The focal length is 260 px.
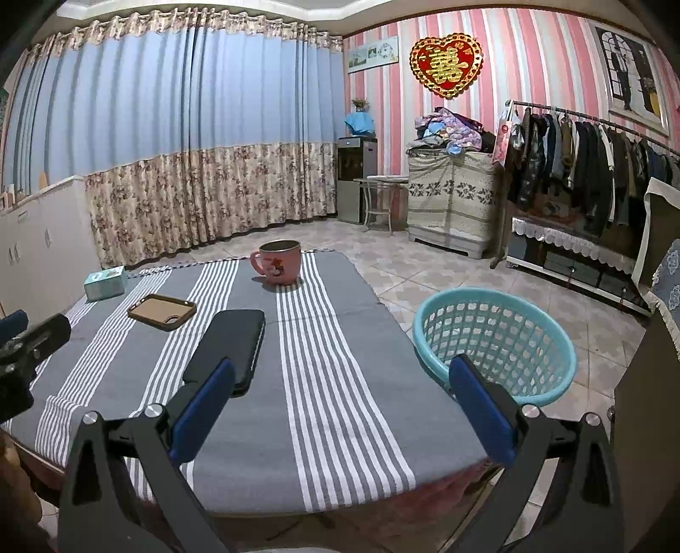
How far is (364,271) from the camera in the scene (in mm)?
1762

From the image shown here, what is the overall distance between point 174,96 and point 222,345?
256.3 cm

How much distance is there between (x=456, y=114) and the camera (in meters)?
1.806

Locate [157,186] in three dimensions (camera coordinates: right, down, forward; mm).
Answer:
(-1646, -826, 1818)

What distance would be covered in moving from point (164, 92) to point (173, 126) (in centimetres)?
38.7

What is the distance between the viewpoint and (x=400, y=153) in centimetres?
264.1

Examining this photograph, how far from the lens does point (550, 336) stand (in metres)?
0.308

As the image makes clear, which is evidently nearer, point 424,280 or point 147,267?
point 424,280

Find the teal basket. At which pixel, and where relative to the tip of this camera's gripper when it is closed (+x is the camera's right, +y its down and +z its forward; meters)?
(495,340), offset (0.282, 0.076, 0.281)

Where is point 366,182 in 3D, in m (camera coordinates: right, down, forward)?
(0.272, -1.049, 2.700)

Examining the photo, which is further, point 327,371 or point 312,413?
point 327,371

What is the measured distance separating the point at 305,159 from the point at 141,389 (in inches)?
117.29

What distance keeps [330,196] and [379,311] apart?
2962 millimetres

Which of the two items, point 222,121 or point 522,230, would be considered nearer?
point 522,230

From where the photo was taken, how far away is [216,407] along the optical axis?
0.277ft

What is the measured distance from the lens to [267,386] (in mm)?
257

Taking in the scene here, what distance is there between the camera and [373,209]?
2838 mm

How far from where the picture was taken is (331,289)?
1.542 feet
